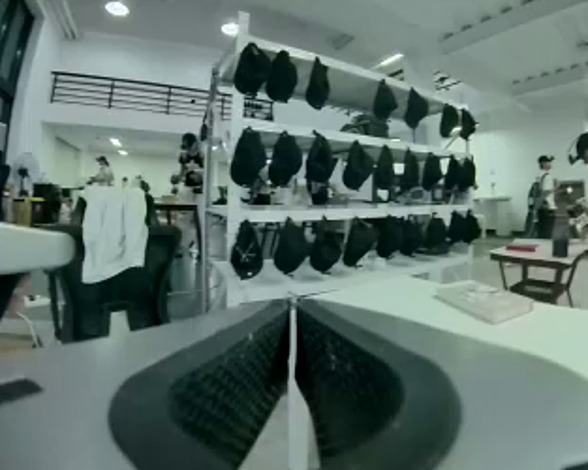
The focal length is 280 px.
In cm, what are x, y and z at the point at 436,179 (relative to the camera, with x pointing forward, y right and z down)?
(177.5, 96.9, -34.1)

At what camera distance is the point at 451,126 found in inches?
72.53

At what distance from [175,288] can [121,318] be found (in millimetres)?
1352

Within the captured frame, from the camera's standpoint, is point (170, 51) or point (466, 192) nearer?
point (466, 192)

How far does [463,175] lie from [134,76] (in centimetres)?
694.9

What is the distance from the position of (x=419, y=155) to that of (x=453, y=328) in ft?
4.427

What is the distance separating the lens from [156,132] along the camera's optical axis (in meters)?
5.916

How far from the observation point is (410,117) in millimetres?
1653

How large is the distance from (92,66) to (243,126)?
6.714 metres

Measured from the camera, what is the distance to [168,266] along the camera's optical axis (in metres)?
1.175

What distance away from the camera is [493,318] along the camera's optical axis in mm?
684

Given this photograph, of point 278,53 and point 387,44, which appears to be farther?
point 387,44

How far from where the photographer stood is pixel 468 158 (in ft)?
6.599

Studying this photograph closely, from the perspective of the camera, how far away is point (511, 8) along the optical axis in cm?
173.6

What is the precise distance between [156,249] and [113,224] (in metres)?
0.244

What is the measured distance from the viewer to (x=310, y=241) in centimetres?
141.8

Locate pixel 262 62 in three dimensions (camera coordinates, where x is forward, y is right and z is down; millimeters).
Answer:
(1092, -145, -752)

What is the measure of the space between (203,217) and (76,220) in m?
0.829

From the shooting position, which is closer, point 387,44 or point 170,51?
point 387,44

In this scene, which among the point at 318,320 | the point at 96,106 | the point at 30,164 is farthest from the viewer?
the point at 96,106

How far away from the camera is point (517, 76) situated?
10.368ft

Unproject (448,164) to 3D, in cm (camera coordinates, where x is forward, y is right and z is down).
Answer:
(190.8, 115.1, -48.0)

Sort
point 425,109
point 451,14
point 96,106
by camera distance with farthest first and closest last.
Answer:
point 96,106 → point 451,14 → point 425,109
